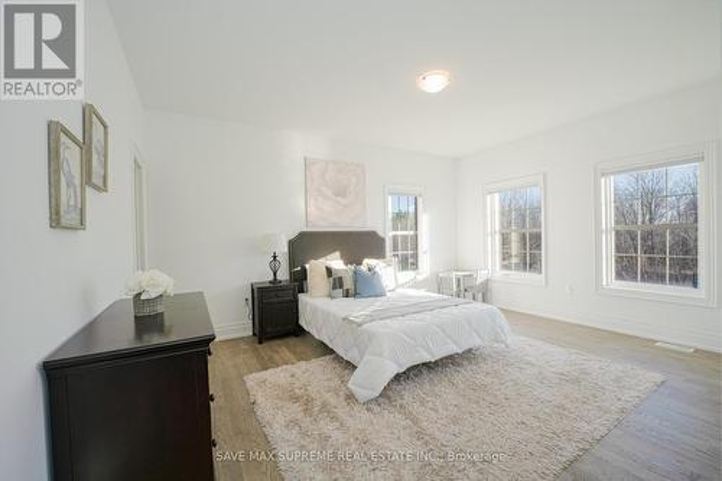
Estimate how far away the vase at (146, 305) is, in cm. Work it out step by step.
Opposite edges: (132, 305), (164, 305)
True span ≈ 15.9 cm
Span in the image = 164 - 132 = 32 px
Focal length ≈ 310 px
Distance = focal length · true span / span in the image = 310 · 15.9 / 32 = 154.0 cm
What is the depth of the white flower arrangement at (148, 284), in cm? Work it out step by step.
Opposite edges: (127, 285), (174, 284)
True span ≈ 22.8 cm
Span in the image = √((174 - 127)² + (285 - 284)²) = 47 px
Distance = focal length · true span / span in the image = 310 · 22.8 / 47 = 150.4 cm
